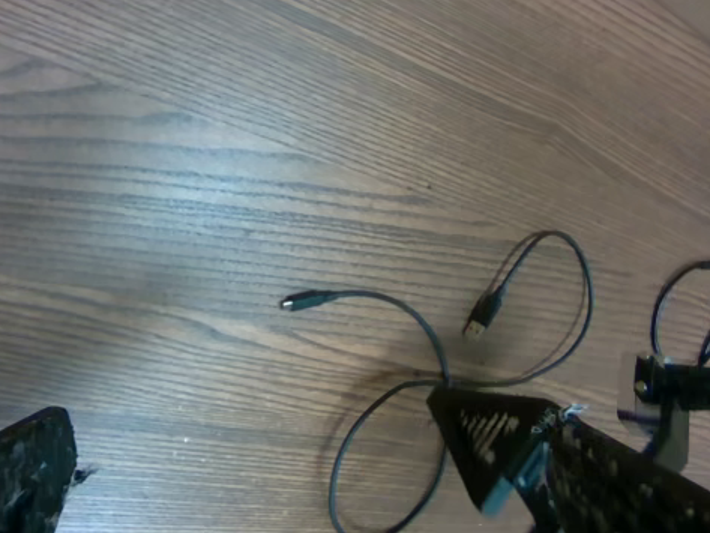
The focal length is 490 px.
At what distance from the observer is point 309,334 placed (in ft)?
1.146

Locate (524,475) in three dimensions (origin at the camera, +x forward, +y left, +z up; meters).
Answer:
(0.248, -0.084, -0.104)

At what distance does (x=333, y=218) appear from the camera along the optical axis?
349mm

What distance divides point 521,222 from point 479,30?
162 millimetres

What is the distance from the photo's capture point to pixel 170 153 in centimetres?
29.3

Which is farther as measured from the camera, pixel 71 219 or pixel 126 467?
pixel 126 467

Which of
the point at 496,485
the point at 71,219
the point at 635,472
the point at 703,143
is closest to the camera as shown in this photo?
the point at 635,472

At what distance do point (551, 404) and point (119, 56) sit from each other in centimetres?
30.9

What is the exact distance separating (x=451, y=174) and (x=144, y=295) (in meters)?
0.247

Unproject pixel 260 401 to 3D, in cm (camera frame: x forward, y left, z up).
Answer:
(33.6, 6.6, -9.4)

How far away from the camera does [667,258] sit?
537 mm

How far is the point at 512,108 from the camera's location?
418 millimetres

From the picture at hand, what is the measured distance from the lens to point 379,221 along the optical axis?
0.367 meters

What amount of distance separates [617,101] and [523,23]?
0.438ft

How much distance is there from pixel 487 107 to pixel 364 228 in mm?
150

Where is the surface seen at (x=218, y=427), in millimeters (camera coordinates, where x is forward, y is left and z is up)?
(324, 93, -109)

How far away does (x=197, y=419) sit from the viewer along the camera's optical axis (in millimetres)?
317

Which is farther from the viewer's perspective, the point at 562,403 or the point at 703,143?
the point at 703,143

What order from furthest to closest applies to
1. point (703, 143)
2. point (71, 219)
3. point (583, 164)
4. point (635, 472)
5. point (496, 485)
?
point (703, 143)
point (583, 164)
point (71, 219)
point (496, 485)
point (635, 472)

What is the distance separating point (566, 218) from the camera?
18.13 inches

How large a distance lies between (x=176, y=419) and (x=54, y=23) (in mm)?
247

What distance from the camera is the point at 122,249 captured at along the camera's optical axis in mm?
285

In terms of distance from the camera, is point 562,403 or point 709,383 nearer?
point 709,383
